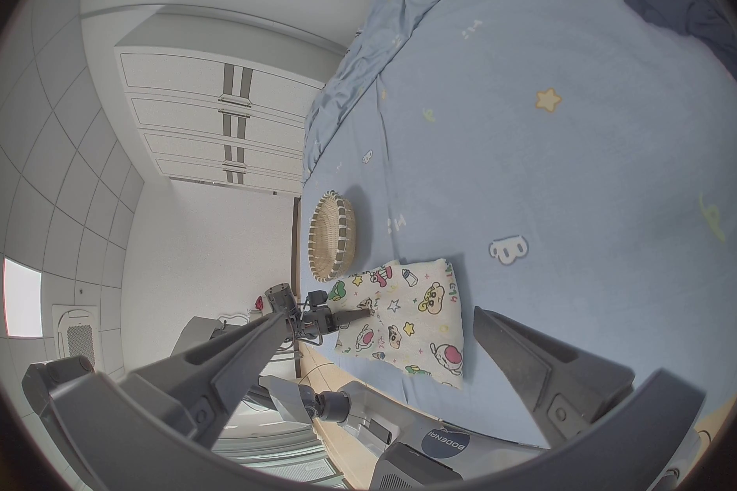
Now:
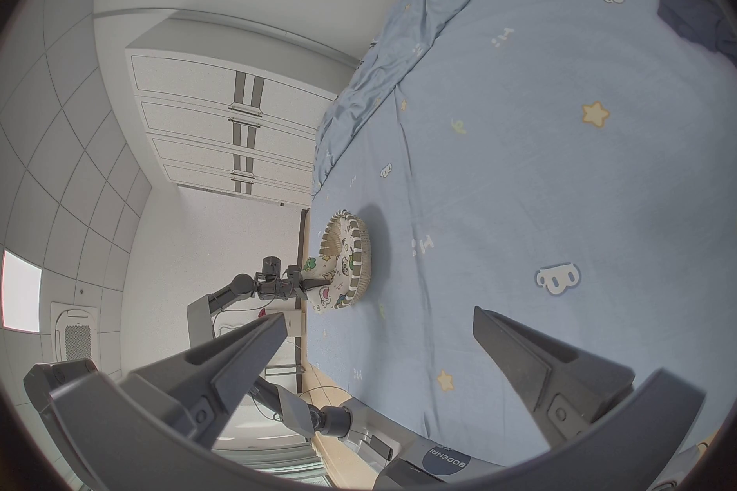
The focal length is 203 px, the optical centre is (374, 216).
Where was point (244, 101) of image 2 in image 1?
[233, 93]
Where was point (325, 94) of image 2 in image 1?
[313, 83]
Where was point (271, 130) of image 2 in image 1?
[261, 119]
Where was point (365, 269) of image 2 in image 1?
[350, 244]
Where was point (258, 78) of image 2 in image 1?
[246, 69]
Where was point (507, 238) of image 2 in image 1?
[466, 214]
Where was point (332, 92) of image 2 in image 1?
[320, 80]
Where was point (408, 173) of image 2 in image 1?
[386, 159]
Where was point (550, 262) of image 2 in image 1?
[501, 235]
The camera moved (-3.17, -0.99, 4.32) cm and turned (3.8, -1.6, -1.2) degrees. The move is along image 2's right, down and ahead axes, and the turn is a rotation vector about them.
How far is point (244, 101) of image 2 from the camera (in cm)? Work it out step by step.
Same point in image 1: (233, 93)
Lens distortion: too large to triangulate
Depth ≈ 108.7 cm
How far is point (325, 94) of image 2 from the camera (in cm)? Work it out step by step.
Same point in image 1: (313, 83)
Lens distortion: too large to triangulate
Depth ≈ 114.3 cm
